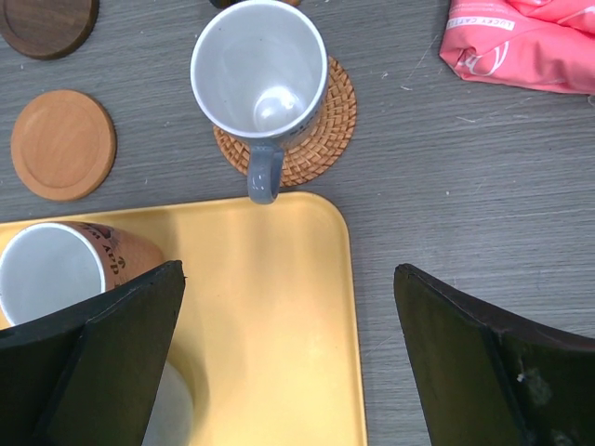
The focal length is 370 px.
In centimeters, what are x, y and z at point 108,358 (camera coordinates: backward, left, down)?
(-9.0, 4.6, 3.3)

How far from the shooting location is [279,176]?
0.221m

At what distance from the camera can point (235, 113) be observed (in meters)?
0.237

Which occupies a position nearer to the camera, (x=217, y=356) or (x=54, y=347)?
(x=54, y=347)

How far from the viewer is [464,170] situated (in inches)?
10.07

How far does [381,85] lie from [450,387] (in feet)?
0.728

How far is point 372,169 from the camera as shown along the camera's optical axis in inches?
10.40

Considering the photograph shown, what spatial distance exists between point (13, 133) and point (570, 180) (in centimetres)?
42.3

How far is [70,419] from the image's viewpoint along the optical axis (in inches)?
2.97

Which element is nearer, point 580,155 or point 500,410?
point 500,410

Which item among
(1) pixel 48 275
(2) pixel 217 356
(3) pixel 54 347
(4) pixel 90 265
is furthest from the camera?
(2) pixel 217 356

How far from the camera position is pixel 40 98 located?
0.292 m

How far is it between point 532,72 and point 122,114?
295mm

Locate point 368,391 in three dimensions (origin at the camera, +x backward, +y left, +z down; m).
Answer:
(-0.265, -0.055, 0.120)

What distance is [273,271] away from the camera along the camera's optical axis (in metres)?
0.272

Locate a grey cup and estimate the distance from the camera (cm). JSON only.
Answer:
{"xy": [258, 70], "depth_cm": 23.6}

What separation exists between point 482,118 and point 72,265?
30.1 cm

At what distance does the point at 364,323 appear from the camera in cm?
26.5

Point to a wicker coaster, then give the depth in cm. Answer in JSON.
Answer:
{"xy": [325, 130], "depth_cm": 26.3}
